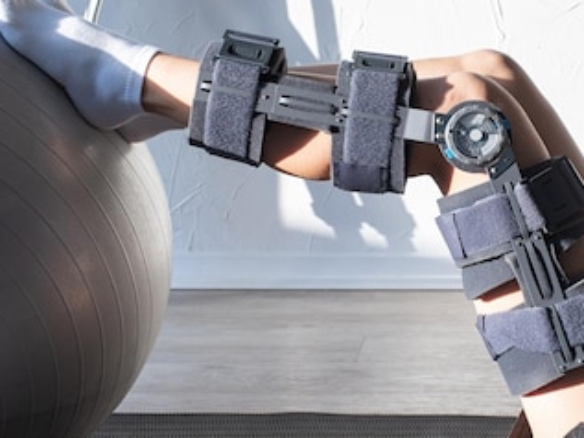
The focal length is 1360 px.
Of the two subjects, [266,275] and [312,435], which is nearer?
[312,435]

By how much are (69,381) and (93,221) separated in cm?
20

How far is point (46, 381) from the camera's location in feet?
5.67

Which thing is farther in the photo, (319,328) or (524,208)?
(319,328)

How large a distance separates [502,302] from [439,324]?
1509mm

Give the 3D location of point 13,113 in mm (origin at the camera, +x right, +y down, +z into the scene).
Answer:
(-345, -132, 1723)

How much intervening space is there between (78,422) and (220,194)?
1.89 metres

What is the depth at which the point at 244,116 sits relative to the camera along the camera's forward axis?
1741mm

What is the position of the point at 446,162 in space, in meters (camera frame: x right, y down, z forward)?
(0.20, -0.07, 1.73)

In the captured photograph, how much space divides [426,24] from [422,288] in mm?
702

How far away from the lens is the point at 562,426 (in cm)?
172

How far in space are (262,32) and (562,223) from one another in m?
2.06

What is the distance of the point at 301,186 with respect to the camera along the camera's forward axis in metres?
3.66

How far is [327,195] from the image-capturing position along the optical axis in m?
3.67

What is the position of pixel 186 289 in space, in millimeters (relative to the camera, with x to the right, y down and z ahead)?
(-280, 190, 3698)

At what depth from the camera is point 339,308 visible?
345 cm

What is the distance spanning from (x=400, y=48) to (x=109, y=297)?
75.8 inches

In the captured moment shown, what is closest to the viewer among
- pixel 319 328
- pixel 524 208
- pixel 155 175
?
pixel 524 208

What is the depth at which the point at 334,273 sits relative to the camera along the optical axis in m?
3.68

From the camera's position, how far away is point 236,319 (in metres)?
3.34

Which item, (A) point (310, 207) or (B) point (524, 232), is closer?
(B) point (524, 232)

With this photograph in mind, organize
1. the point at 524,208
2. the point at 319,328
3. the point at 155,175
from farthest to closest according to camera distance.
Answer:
1. the point at 319,328
2. the point at 155,175
3. the point at 524,208

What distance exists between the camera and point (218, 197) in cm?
370
